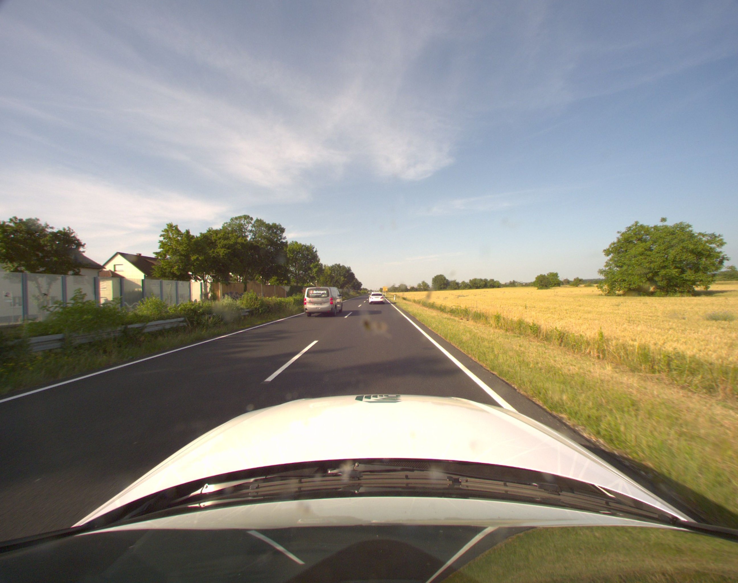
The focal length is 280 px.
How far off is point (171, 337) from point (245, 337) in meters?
2.15

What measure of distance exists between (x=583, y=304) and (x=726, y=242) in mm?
20748

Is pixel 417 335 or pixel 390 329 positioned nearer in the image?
pixel 417 335

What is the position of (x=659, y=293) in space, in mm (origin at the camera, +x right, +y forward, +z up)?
(35561, 34425, -403)

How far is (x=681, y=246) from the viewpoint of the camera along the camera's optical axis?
103 ft

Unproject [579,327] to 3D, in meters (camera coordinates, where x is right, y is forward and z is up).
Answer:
(8.53, 11.44, -1.55)

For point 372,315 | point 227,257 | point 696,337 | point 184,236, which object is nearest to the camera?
point 696,337

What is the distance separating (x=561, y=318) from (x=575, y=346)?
6026 millimetres

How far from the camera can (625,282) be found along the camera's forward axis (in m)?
35.8

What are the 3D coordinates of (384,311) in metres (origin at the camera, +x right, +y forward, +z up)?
(0.83, 21.53, -1.65)

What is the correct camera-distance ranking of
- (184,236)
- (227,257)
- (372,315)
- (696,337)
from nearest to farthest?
(696,337), (372,315), (184,236), (227,257)

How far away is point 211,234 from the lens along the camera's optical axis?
42708 millimetres

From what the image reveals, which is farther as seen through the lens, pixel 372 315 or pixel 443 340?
pixel 372 315

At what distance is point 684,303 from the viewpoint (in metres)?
21.3

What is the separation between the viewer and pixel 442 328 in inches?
408

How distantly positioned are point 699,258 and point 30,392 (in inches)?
2074

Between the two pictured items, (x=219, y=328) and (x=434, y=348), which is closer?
(x=434, y=348)

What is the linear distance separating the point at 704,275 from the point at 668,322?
31.6 m

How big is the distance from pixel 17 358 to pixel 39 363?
2.07ft

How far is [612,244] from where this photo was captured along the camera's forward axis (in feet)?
127

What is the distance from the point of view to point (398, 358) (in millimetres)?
6380

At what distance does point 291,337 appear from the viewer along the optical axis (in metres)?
9.77

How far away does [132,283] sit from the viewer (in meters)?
48.4
